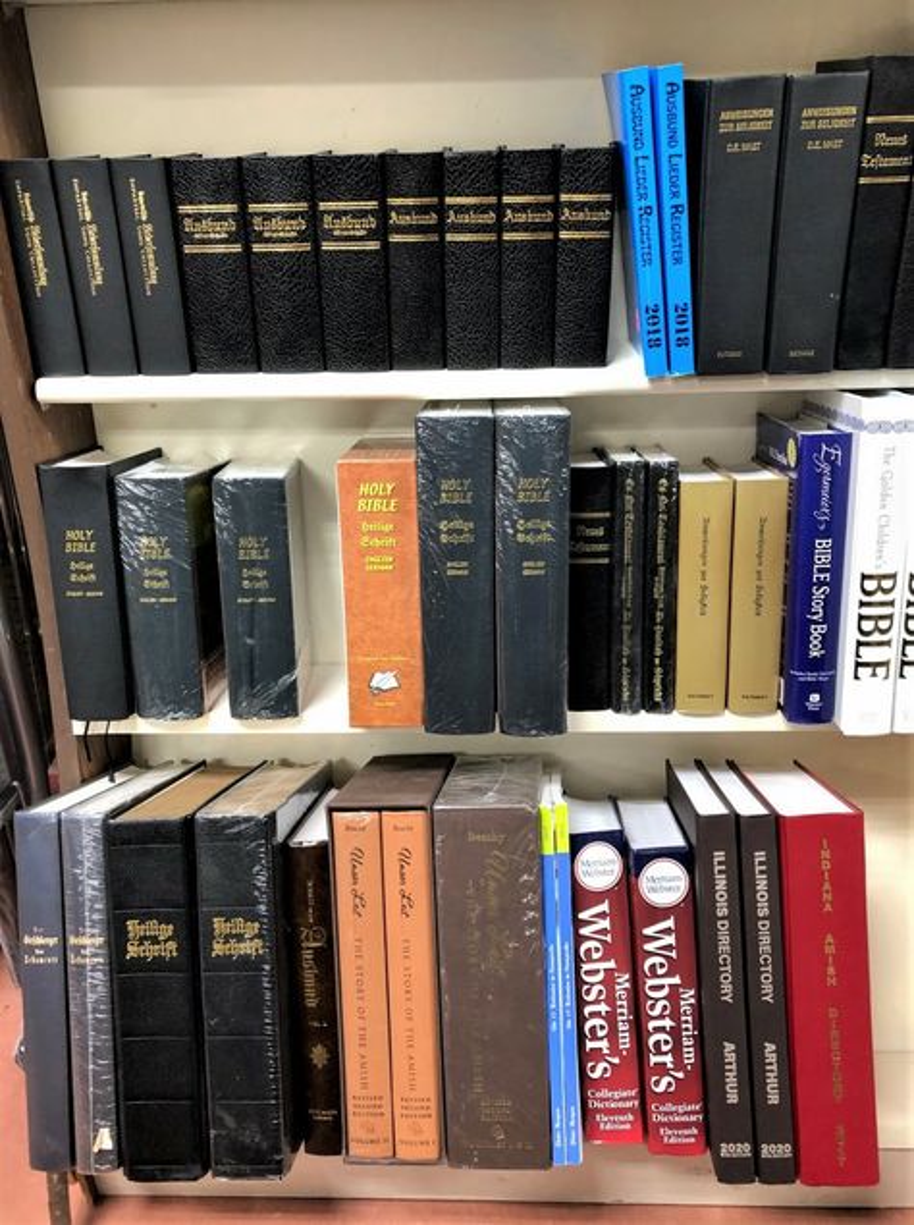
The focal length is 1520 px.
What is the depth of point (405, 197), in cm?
104.8
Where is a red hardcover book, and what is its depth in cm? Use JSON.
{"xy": [824, 977], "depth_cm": 112.8}
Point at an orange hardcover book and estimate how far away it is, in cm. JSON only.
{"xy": [413, 984], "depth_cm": 113.8}
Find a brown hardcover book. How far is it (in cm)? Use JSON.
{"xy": [492, 961], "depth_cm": 112.4}
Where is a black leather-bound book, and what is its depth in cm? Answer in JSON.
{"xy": [249, 967], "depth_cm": 112.5}
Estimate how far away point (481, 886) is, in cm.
111.6
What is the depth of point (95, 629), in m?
1.11
